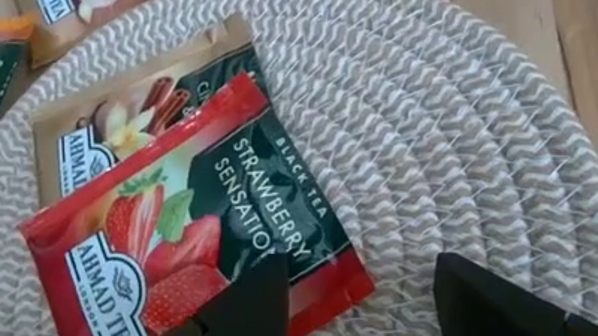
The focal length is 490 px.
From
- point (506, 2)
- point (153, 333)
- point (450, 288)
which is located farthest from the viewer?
point (506, 2)

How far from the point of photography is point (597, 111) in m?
0.118

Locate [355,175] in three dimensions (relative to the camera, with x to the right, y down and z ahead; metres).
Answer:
(0.014, 0.002, 0.122)

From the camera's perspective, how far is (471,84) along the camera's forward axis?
0.124 metres

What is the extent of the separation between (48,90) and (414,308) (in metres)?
0.136

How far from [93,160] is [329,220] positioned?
0.074 metres

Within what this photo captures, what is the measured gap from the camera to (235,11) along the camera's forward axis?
0.505 ft

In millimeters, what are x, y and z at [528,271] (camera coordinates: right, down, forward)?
(50, 23, 103)

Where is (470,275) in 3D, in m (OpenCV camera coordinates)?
(0.032, 0.020, 0.088)

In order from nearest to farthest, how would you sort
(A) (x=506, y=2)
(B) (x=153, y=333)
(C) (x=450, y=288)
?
(C) (x=450, y=288) → (B) (x=153, y=333) → (A) (x=506, y=2)

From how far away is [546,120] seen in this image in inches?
4.56

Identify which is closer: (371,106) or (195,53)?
(371,106)

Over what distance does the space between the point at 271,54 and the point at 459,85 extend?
0.055 m

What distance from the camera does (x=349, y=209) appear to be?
0.118m

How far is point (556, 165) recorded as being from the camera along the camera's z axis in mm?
110

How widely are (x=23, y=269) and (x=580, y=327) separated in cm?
13.7

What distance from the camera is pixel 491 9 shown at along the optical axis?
0.455ft

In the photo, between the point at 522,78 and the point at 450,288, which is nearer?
the point at 450,288

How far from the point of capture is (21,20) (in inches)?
7.52

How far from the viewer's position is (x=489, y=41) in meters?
0.129
